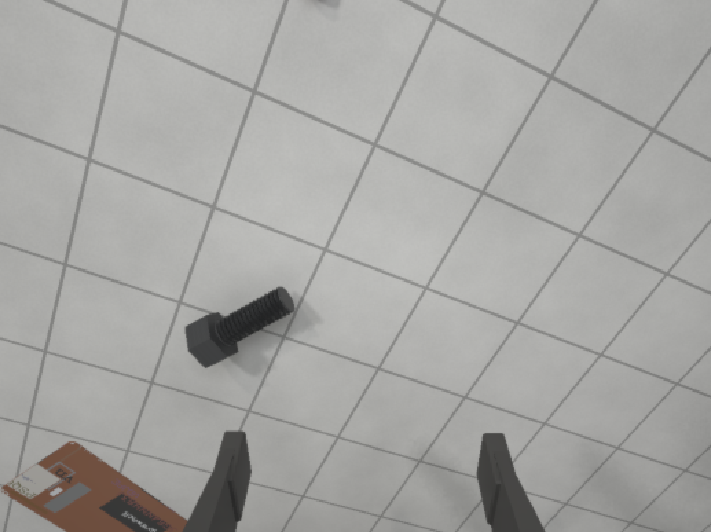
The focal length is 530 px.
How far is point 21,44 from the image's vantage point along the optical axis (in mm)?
170

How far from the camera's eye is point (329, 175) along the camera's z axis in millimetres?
196

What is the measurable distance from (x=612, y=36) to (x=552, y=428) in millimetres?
178

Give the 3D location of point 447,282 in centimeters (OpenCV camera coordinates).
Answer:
(3.8, 0.7, 22.1)

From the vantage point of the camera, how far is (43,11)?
166mm

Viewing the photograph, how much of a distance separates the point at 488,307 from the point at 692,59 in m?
0.114

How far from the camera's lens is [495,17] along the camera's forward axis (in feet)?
0.575

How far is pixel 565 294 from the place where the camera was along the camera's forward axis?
22.7 cm

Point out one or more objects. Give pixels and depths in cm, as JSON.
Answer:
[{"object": "bolt", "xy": [224, 333], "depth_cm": 20.9}, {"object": "card", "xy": [96, 505], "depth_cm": 27.0}]

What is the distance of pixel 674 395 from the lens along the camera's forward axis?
258mm

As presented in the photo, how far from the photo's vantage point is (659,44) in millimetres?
182

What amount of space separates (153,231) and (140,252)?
0.42 inches

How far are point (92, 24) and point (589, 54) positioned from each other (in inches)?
6.41

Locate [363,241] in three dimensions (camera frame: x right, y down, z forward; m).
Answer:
(0.003, -0.010, 0.210)

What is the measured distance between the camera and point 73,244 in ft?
0.666
